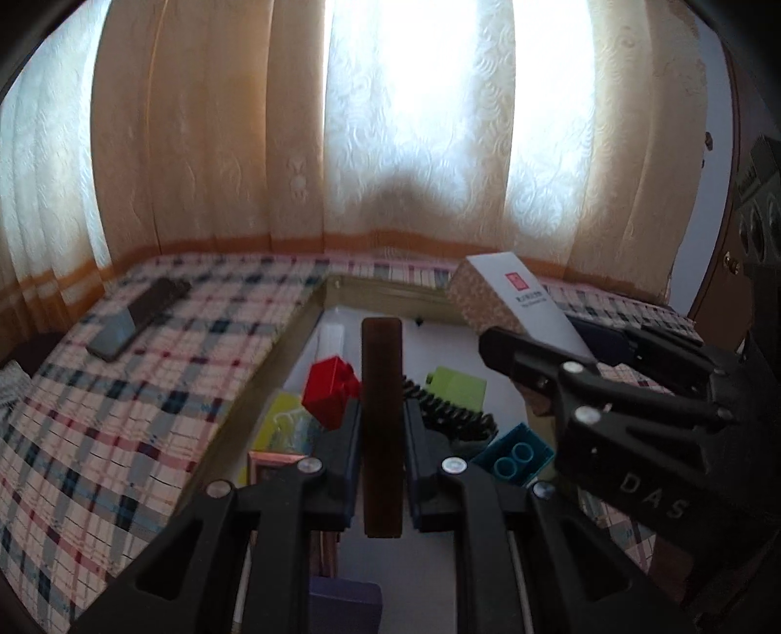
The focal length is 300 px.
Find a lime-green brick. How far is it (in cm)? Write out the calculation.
Position in the image: (457, 387)
Edges: (426, 379), (484, 397)
Apparent span = √((484 - 426)² + (397 - 379)²) = 61 px
Actual span ≈ 4.2 cm
Depth = focal length · actual span / apparent span = 300 · 4.2 / 61 = 20.7 cm
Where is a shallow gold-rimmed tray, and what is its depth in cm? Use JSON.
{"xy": [385, 289], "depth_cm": 29.1}
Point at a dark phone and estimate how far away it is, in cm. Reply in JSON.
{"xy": [140, 318], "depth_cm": 27.2}
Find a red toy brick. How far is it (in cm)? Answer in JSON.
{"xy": [328, 385], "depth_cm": 15.2}
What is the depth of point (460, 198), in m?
0.388
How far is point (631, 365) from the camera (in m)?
0.104
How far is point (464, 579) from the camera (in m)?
0.043
